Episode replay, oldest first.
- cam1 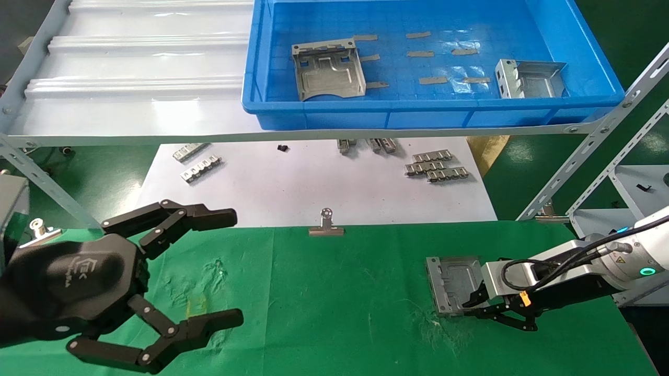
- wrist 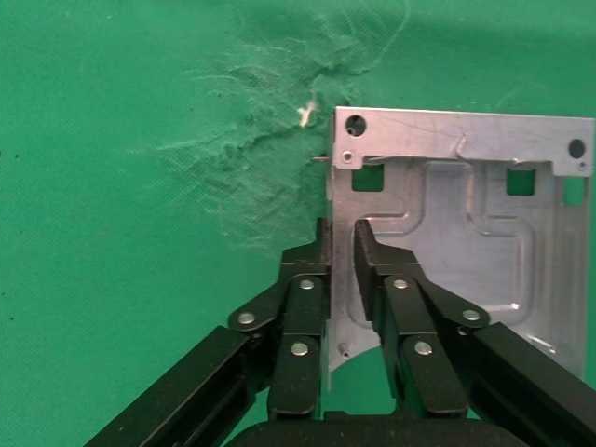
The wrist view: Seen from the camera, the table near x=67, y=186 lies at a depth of 17.4 centimeters.
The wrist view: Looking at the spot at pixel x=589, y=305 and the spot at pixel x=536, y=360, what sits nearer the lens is the spot at pixel x=536, y=360.
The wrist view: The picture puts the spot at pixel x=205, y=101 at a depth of 17.6 centimeters.
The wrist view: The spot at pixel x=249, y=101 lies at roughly 17.6 centimeters from the camera.
